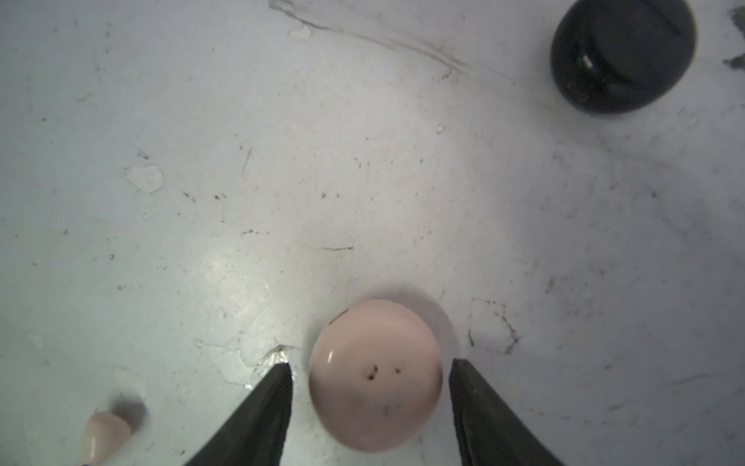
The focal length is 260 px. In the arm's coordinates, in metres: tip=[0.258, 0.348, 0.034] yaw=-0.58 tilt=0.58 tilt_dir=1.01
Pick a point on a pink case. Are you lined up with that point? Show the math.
Pink case: pixel (375, 392)
Spot straight below the gripper: (369, 376)
Offset right in the image ≈ 0.002 m
Offset up in the image ≈ -0.003 m
Image right, in the arm's axes = (cos(yaw), sin(yaw)) = (cos(-0.58), sin(-0.58)) = (0.836, -0.548)
Image up, in the arm's axes = (-sin(yaw), cos(yaw)) = (0.548, 0.836)
Move = offset right × image right + offset up × image up = 0.002 × (0.836, -0.548) + (-0.003) × (0.548, 0.836) = (0.000, -0.004) m
Target = tip + move = (0.258, 0.348) + (0.000, -0.004) = (0.258, 0.344) m
Length of the move = √(0.000² + (-0.004)²) = 0.004 m
Lined up (within 0.02 m)? 0.004 < 0.02, so yes
